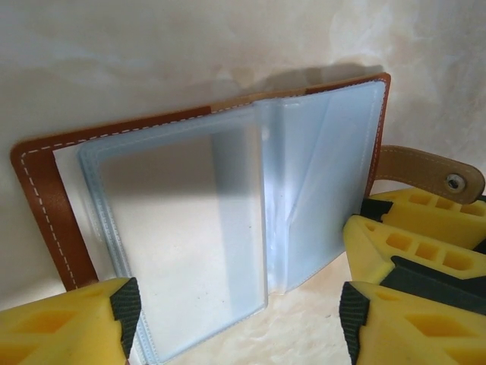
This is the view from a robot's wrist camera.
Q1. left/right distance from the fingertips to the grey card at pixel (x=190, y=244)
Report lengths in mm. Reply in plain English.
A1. The left/right gap between the gripper fingers and the grey card at pixel (x=190, y=244) measures 20mm left.

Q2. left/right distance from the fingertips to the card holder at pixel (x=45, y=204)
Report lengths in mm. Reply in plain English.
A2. The left/right gap between the gripper fingers and the card holder at pixel (x=45, y=204) measures 58mm left.

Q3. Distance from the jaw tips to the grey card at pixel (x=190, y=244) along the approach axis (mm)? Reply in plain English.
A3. Looking down the gripper's axis, the fingertips are behind the grey card at pixel (x=190, y=244) by 28mm.

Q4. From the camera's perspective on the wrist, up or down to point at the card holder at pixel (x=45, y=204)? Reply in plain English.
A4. Seen from the hand camera, aiming at the card holder at pixel (x=45, y=204) calls for a shift up.

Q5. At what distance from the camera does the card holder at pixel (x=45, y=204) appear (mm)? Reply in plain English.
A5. The card holder at pixel (x=45, y=204) appears at a camera distance of 87mm.

